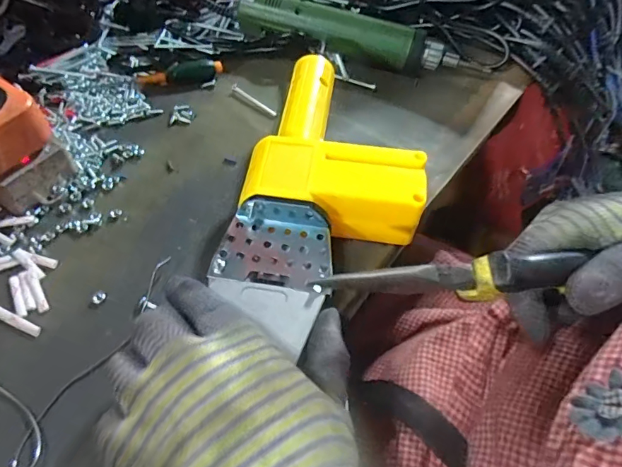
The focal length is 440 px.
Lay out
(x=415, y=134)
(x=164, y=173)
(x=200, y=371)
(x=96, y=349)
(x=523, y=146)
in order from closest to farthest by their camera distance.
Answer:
(x=200, y=371), (x=96, y=349), (x=164, y=173), (x=415, y=134), (x=523, y=146)

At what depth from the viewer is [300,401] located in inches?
7.27

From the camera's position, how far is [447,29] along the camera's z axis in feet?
1.544

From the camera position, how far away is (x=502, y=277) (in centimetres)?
22.0

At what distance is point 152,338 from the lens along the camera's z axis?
0.624 ft

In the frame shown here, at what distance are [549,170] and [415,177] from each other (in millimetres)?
747

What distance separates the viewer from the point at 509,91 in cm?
43.1

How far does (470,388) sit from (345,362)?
132 millimetres

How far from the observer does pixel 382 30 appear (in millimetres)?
420

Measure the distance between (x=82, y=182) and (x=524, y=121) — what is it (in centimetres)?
78.8

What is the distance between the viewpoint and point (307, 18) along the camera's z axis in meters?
0.422

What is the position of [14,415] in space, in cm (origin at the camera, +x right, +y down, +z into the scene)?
(-14.5, 8.9, 21.6)

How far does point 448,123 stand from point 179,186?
23.6cm

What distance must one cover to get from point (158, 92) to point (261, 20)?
0.124 m

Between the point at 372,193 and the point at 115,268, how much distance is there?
6.52 inches

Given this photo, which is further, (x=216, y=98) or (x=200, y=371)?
(x=216, y=98)

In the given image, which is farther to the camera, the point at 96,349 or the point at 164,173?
the point at 164,173

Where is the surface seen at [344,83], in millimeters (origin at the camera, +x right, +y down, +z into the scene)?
(32, -143, 420)

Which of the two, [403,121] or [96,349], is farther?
[403,121]

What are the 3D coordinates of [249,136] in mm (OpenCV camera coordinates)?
(-51, -80, 365)

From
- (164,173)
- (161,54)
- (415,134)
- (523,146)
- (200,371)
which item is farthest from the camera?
(523,146)

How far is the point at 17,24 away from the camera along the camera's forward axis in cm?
42.8

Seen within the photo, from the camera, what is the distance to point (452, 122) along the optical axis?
15.35 inches
